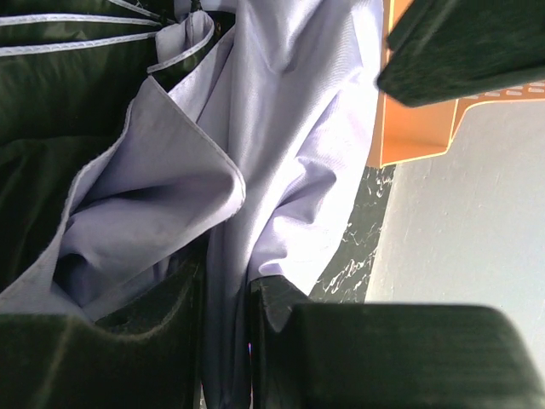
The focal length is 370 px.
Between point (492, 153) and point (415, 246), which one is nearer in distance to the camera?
point (492, 153)

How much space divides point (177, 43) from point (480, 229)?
0.56 m

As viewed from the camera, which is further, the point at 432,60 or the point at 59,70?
the point at 59,70

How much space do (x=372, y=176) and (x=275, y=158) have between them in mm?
405

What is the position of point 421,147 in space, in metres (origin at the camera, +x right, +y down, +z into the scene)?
(0.146, -0.055, 0.373)

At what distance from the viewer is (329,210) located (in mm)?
125

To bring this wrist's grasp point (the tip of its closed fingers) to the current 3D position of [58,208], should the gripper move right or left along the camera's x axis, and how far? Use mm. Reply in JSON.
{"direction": "left", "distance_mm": 55}

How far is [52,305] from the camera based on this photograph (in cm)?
10.7

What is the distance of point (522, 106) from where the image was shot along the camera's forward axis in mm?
546

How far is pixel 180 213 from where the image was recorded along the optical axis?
10.7 centimetres

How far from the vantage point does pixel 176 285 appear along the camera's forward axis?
0.10 meters

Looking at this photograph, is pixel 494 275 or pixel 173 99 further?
pixel 494 275

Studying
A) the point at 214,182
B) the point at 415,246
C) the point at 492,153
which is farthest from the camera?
the point at 415,246

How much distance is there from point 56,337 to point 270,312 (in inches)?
2.03

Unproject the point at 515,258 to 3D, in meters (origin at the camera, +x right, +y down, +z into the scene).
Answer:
(0.351, 0.079, 0.553)

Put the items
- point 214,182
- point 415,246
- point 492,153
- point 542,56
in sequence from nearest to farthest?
point 542,56, point 214,182, point 492,153, point 415,246

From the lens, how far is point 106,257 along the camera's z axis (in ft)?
0.36

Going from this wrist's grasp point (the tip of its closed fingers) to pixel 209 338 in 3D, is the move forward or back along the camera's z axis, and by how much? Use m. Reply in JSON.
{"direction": "back", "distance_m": 0.040}

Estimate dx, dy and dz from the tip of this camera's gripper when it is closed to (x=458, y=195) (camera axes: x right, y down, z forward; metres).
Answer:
(0.303, -0.033, 0.438)

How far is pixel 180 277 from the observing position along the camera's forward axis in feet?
0.34

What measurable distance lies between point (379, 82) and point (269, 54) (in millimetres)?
41

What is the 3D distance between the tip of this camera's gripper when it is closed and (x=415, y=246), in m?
0.53

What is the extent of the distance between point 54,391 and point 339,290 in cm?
47.4

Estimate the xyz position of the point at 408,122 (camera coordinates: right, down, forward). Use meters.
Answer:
(0.132, -0.080, 0.371)

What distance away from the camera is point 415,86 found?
0.10 meters

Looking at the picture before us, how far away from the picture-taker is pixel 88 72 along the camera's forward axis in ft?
0.42

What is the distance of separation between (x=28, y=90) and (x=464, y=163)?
1.961 ft
